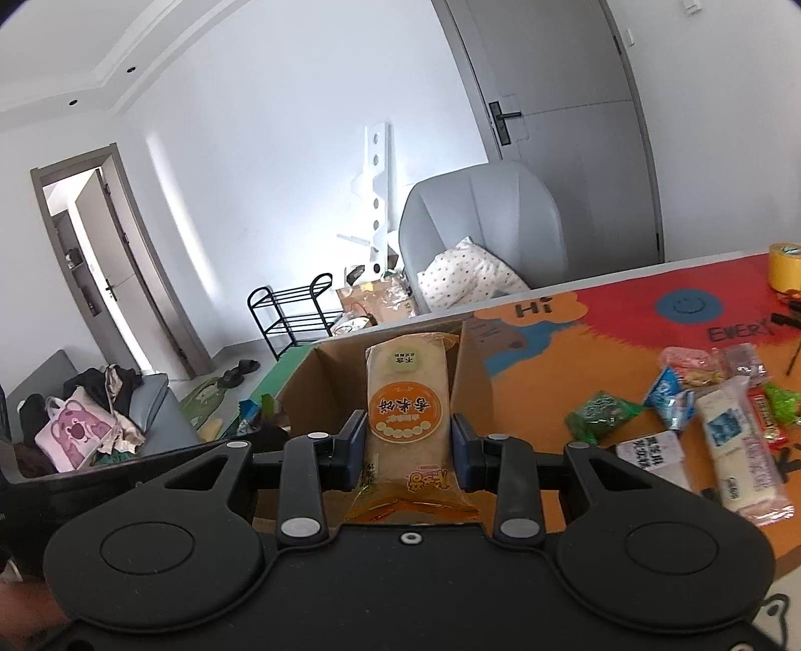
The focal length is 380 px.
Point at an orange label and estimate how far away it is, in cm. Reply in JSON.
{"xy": [404, 412], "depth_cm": 12.9}
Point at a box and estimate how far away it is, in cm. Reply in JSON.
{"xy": [326, 387], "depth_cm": 37.3}
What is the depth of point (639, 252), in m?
1.805
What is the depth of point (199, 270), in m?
2.544
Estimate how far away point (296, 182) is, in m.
2.039
